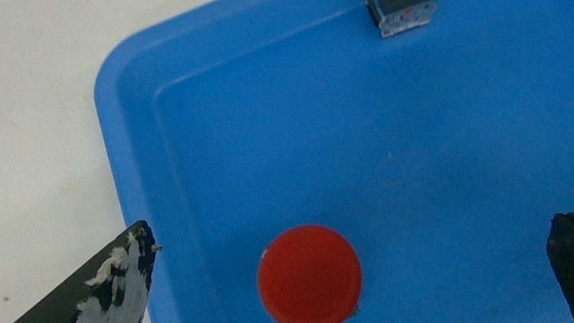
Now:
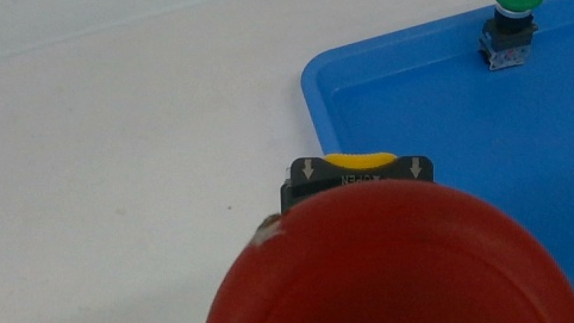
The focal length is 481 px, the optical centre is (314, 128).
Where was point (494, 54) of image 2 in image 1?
[385, 17]
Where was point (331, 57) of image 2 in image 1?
[141, 43]
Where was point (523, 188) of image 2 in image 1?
[426, 233]
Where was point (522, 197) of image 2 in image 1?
[424, 247]
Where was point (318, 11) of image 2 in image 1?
out of view
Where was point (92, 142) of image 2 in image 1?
out of view
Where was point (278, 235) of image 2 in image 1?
on the gripper
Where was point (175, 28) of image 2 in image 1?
out of view
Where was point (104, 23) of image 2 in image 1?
out of view
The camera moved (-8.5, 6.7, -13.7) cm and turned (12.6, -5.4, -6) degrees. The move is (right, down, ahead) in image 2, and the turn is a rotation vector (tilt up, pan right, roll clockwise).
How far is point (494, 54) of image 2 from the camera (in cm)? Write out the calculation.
In image 1: (385, 17)
Lens distortion: small
With the camera's turn undone = (385, 17) rotated by (-12.6, 5.4, 6) degrees = (436, 134)
Disparity in y = 134 - 54 = 80 px
Pixels from centre = 134 - 128 = 6 px
Depth = (focal length * move down - pixels from centre * move ahead) / disparity = (481 * 6.7 - 6 * (-13.7)) / 80 = (3222.7 - (-82.2)) / 80 = 3304.9 / 80 = 41.3 cm
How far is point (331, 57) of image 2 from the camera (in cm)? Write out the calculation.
In image 1: (141, 43)
Lens distortion: small
With the camera's turn undone = (141, 43) rotated by (-12.6, 5.4, 6) degrees = (197, 136)
Disparity in x = 197 - 331 = -134 px
Pixels from centre = 197 - 314 = -117 px
Depth = (focal length * move right - pixels from centre * move ahead) / disparity = (481 * (-8.5) - (-117) * (-13.7)) / (-134) = (-4088.5 - 1602.9) / (-134) = -5691.4 / (-134) = 42.5 cm
